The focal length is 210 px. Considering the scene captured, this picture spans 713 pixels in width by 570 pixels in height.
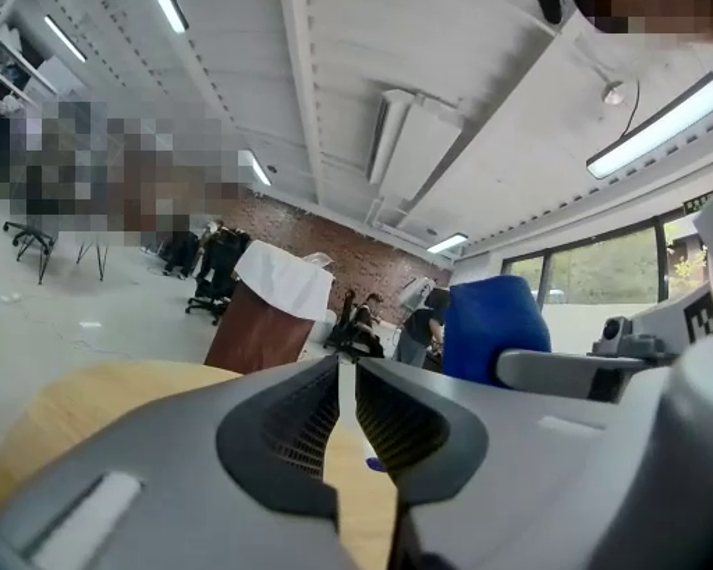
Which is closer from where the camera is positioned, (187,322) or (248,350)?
(248,350)

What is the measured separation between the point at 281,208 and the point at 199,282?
257.2 centimetres

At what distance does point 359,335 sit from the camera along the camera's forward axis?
3.443 meters

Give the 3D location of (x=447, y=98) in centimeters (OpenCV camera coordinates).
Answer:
(81.5, -156.4, 131.3)

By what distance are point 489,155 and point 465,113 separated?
549 millimetres

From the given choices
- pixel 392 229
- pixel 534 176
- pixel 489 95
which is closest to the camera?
pixel 489 95

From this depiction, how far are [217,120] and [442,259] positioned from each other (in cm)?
499.1

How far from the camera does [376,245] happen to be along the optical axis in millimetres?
4328

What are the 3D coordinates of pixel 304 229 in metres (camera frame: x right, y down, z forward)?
(-1.095, -1.162, 4.203)

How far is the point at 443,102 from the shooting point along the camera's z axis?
1374 millimetres

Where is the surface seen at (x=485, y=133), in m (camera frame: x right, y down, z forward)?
(1.141, -1.269, 1.382)

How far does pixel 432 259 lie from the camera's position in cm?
439.5

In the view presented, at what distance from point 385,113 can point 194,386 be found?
2.094 m

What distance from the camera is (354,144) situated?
2.351 meters

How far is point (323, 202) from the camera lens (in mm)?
4206

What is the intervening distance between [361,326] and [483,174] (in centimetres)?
271.7

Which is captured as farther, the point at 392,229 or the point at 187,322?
the point at 392,229

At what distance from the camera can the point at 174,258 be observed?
3416 millimetres

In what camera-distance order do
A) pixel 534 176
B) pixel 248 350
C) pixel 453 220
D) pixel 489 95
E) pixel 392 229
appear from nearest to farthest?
pixel 248 350
pixel 489 95
pixel 534 176
pixel 453 220
pixel 392 229

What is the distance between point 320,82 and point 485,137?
66.54 inches

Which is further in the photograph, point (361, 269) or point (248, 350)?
point (361, 269)

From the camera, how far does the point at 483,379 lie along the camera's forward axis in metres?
0.116

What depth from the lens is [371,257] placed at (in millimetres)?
4300
